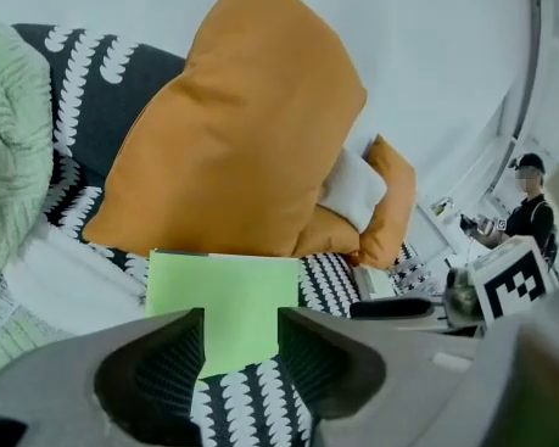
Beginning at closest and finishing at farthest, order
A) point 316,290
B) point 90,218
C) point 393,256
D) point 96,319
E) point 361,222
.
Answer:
point 96,319, point 90,218, point 316,290, point 361,222, point 393,256

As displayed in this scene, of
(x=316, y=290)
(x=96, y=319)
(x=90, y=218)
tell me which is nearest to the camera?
(x=96, y=319)

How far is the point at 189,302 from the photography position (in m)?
0.18

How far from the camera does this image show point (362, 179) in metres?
0.55

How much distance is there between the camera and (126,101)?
0.682 feet

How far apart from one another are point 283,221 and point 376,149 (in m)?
0.57

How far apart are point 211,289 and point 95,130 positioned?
341 mm

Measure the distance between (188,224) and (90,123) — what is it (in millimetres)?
275

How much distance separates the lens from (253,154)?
211 millimetres

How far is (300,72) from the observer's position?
0.675 feet

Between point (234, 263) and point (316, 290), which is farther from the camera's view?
point (316, 290)

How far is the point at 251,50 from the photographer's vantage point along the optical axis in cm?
17.4

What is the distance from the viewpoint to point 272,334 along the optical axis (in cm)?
26.6

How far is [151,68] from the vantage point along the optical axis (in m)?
0.21

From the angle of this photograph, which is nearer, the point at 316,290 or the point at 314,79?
the point at 314,79

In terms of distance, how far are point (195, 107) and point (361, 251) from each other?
2.249ft

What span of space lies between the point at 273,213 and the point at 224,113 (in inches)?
5.76

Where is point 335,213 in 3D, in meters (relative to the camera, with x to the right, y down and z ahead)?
(0.174, -0.030, 0.574)

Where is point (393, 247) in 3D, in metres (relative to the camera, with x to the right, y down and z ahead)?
(0.505, 0.106, 0.770)

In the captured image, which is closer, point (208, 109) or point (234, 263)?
point (208, 109)

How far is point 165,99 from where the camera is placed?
18.0 centimetres

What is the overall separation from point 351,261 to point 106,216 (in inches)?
28.39

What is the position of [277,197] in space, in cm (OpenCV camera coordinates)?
(-0.3, -3.5, 25.3)
